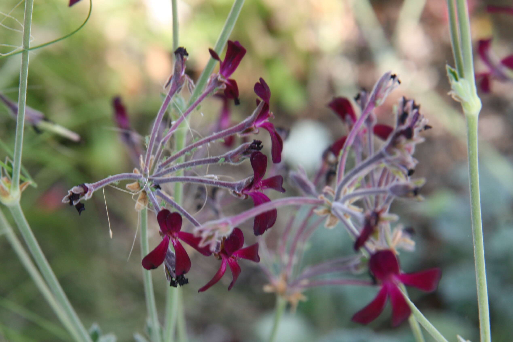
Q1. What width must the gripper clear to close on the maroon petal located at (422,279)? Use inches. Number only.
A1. 0.2

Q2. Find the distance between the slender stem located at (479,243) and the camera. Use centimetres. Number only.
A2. 21.7

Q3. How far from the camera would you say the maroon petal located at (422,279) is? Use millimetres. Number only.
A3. 201

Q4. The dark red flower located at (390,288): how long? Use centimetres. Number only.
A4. 2.7

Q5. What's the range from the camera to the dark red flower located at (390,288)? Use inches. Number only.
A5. 8.0

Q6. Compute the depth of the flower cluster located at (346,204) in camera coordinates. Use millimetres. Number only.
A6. 214

